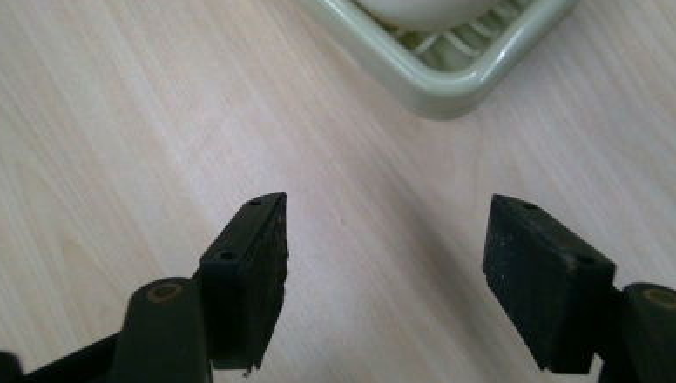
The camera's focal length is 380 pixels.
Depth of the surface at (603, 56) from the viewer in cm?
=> The surface at (603, 56) sits about 13.7 centimetres away.
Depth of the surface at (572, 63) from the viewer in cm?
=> Around 13.9 centimetres.
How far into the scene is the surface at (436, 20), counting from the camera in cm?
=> The surface at (436, 20) sits about 11.7 centimetres away.
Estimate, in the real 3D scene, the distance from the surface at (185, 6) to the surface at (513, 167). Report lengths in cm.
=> 15.4 centimetres or so.
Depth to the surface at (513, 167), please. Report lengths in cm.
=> About 14.4 centimetres from the camera.
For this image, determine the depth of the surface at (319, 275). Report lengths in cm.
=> It's about 16.0 centimetres away.
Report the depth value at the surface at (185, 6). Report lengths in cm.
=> Somewhere near 16.7 centimetres.
